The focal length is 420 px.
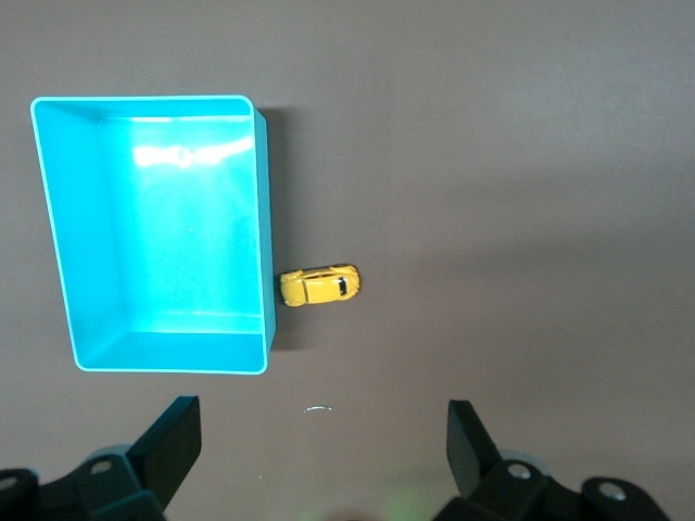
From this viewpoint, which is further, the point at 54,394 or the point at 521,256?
the point at 54,394

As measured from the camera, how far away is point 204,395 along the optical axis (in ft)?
2.094

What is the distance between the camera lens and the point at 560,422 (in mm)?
635

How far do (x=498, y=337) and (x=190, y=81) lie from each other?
539mm

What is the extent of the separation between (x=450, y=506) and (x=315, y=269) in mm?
505

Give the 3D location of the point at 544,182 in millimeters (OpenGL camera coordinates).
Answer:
(254, 108, -549)

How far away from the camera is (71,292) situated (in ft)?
1.650

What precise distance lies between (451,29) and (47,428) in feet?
2.705

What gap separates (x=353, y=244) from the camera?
1.889 feet

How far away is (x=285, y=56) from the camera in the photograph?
519mm

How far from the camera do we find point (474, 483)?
11.6 cm

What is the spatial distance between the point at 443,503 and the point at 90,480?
699 mm

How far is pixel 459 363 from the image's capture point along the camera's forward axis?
0.615 m

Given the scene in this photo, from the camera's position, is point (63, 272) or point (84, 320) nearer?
point (63, 272)

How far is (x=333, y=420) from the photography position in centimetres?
64.4

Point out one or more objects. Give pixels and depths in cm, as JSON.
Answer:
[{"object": "bin", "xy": [64, 271], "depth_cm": 49.3}, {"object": "car", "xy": [317, 287], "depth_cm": 55.6}]

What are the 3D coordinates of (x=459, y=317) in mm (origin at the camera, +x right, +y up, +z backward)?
(155, -74, -598)

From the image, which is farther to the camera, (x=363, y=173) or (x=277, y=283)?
(x=277, y=283)
